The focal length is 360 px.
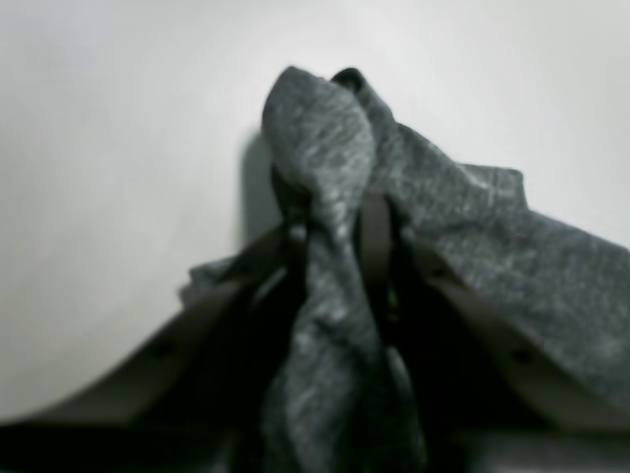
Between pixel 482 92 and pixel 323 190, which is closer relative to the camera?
pixel 323 190

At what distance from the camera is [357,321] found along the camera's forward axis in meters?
0.091

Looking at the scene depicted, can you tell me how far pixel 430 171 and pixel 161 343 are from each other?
0.325 feet

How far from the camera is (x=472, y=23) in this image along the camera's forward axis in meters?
0.144

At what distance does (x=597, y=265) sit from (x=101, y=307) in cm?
17.7

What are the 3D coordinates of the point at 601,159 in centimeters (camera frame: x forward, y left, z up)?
(14.7, -12.6, 3.4)

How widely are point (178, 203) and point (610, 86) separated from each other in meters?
0.194

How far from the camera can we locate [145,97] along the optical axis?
0.122 metres

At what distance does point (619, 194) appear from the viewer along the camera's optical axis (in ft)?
0.480

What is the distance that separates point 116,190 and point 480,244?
0.406ft

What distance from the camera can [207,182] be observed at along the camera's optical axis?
12.1cm

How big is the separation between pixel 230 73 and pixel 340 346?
0.328 ft

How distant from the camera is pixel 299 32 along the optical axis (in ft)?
0.441

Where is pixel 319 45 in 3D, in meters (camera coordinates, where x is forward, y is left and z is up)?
(0.135, -0.002, 0.072)

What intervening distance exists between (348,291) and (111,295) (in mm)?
72

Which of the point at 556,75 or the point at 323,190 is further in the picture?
the point at 556,75

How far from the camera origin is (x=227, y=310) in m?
0.074

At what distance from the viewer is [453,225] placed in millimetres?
124

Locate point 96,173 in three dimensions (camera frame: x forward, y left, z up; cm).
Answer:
(11.6, 6.8, 2.0)

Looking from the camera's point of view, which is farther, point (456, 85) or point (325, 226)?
point (456, 85)

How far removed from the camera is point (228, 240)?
0.390 feet
